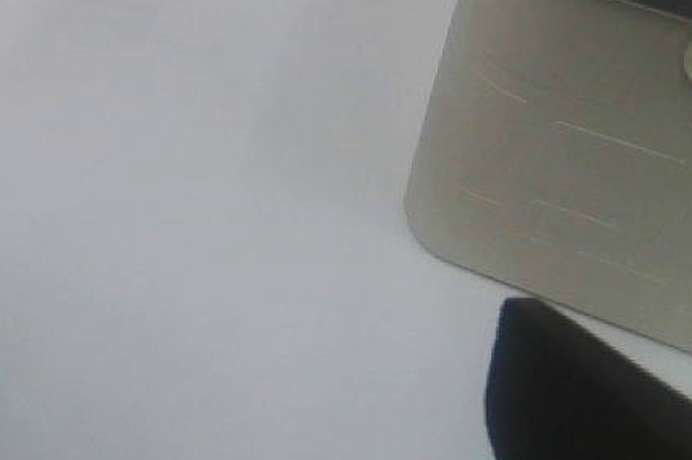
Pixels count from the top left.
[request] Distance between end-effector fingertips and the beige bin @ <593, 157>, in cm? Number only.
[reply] 24
